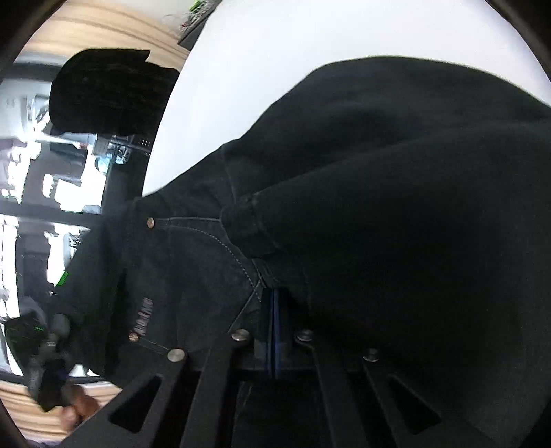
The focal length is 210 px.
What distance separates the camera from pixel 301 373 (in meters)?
0.07

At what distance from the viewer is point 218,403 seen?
4.7 centimetres

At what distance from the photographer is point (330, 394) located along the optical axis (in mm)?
50

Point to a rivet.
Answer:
[151,222]
